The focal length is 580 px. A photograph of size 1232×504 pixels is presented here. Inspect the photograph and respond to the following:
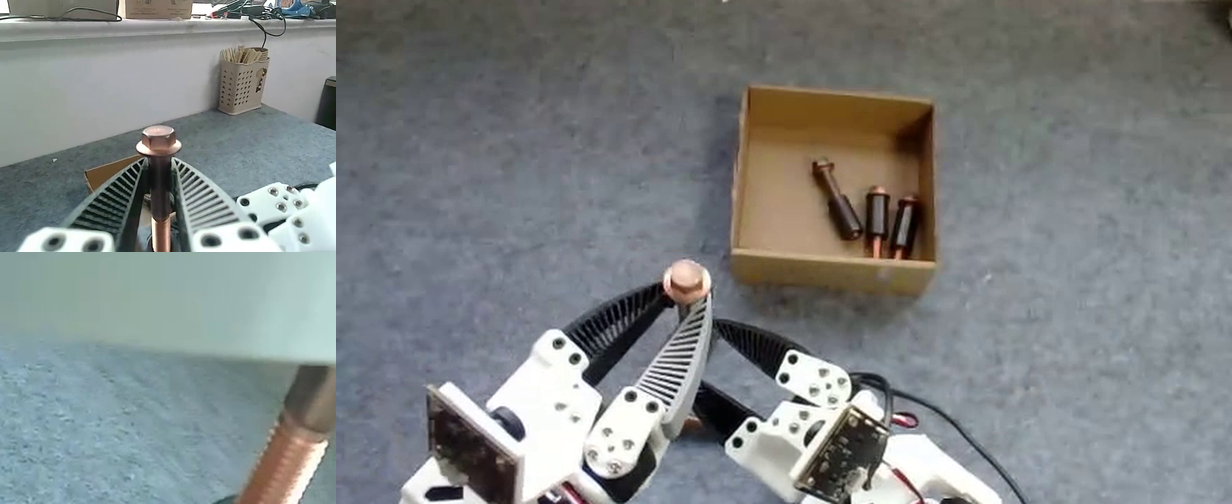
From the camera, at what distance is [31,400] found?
1.649 feet

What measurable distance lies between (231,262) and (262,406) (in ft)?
1.749

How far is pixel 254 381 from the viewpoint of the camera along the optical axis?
0.647 metres

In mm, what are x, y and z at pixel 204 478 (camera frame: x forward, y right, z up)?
(442, 26, -76)

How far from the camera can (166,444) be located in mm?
479

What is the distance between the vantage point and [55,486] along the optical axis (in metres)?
0.401

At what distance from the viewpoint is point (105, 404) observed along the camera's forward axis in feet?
1.714

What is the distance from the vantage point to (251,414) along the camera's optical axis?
56.5 centimetres

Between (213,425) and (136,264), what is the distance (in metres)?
0.471

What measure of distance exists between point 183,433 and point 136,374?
0.366 feet

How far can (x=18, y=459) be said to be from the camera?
1.389 feet

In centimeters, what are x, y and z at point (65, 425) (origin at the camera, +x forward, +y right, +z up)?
(47.8, -7.8, -3.8)

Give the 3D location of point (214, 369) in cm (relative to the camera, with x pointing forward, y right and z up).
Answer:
(65.2, 5.1, 1.0)

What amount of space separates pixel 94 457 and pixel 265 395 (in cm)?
23.5

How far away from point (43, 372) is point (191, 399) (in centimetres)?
13.3

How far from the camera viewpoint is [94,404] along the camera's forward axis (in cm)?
51.8

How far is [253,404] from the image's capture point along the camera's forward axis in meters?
0.586

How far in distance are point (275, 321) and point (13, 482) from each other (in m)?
0.352
